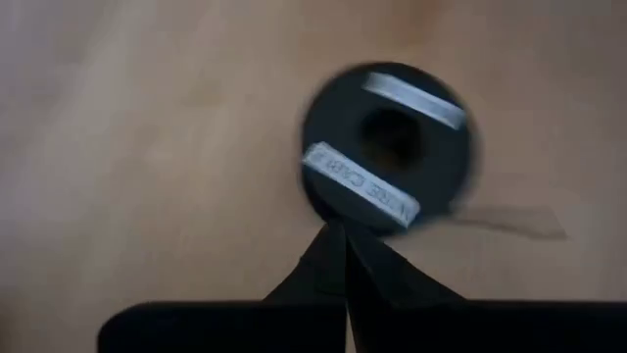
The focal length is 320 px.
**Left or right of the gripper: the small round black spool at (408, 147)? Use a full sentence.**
In the photo, the small round black spool at (408, 147) is found to the right of the gripper.

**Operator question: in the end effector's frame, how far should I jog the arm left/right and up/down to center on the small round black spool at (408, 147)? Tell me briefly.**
Move the gripper 26 mm right and 24 mm up.

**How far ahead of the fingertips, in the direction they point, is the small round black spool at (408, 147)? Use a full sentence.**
Along where the gripper points, the separation between its tips and the small round black spool at (408, 147) is 26 mm.

